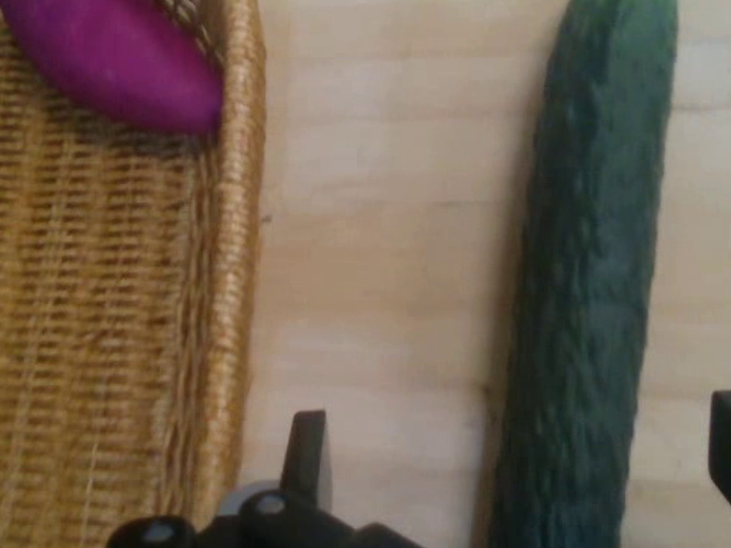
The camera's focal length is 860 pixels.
depth from camera for the point at (147,239)
I need it in cm. Roughly is fine. Tell me briefly. 30 cm.
Which object lies further away from the lens, the purple vegetable at (102,34) or the cucumber at (600,227)? Answer in a sentence. The more distant is the purple vegetable.
the depth at the point at (150,159)? I need it in cm. Roughly is fine. Tell me briefly. Roughly 31 cm from the viewpoint.
Say the depth of the basket at (44,373). I need it in cm. Roughly is fine. Tell me briefly. Roughly 30 cm from the viewpoint.
